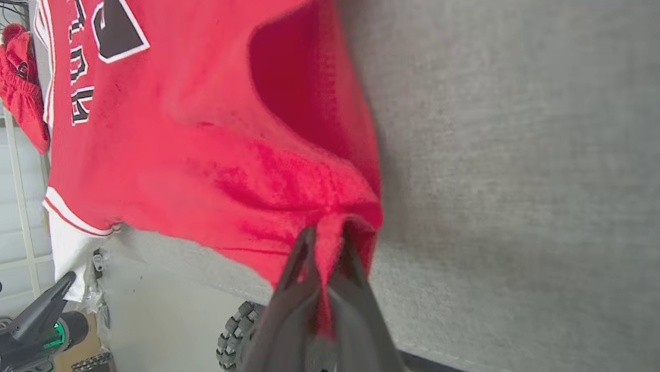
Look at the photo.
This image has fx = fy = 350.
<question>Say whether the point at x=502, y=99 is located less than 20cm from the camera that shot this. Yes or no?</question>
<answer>yes</answer>
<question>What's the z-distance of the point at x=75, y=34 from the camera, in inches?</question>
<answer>Approximately 8.8in.</answer>
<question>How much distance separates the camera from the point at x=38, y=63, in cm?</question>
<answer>43.1cm from the camera.</answer>
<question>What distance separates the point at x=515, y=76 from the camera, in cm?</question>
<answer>8.2cm.</answer>
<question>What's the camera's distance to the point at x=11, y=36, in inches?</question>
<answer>Roughly 18.2in.</answer>
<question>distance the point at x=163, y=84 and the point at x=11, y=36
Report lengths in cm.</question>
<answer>I get 50.6cm.</answer>
